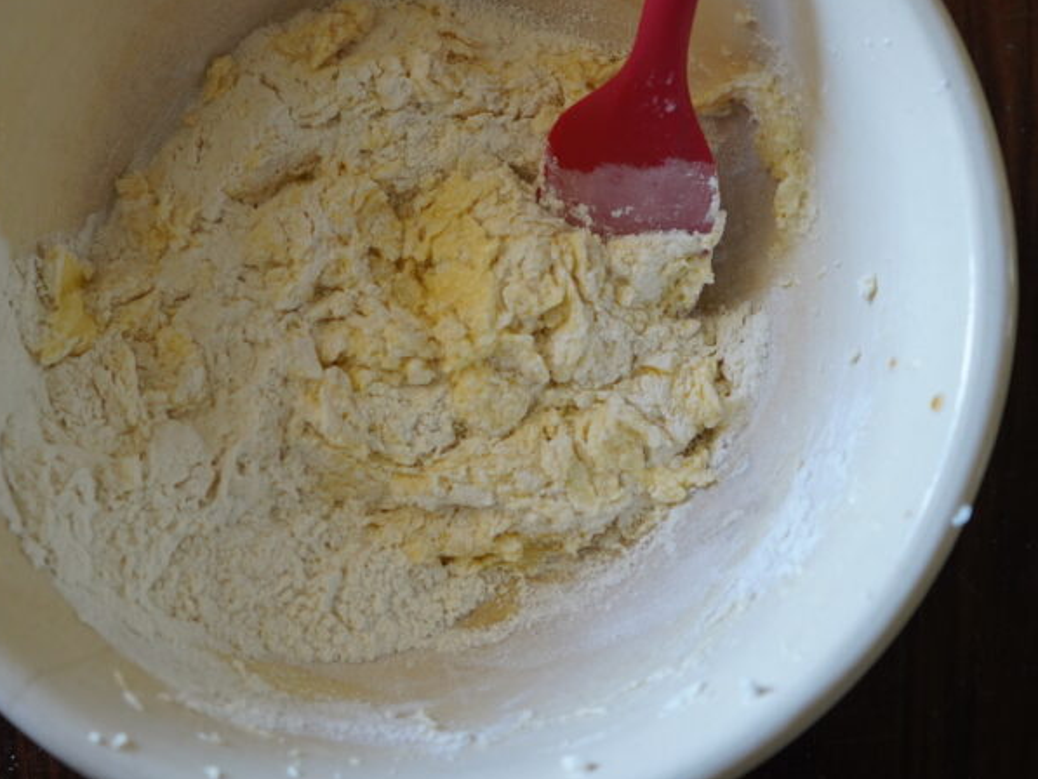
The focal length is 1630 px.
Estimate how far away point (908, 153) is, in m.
0.34
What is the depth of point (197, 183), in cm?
38.8
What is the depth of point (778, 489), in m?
0.36
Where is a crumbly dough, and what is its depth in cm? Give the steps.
Position in the image: (364, 350)
Endpoints: (44, 553), (722, 223)
Size in pixels = sqrt((722 - 44)^2 + (553 - 223)^2) = 754 px
Real size: about 17.5 cm
Depth = focal length * real size / size in pixels = 1630 * 17.5 / 754 = 37.8 cm
